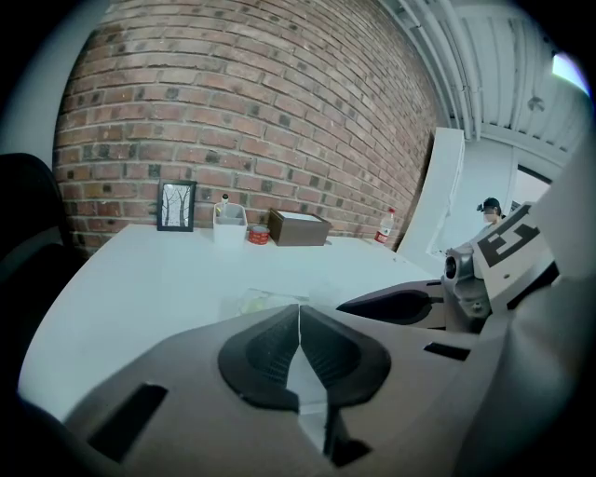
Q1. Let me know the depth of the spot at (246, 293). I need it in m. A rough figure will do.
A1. 0.24 meters

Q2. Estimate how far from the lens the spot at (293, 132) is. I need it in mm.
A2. 421 millimeters

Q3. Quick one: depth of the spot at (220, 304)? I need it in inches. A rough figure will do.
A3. 8 inches

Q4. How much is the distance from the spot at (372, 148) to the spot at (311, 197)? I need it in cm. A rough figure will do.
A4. 44 centimeters

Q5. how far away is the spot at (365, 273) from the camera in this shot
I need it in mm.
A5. 426 millimeters

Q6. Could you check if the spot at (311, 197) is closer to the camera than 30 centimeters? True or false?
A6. False

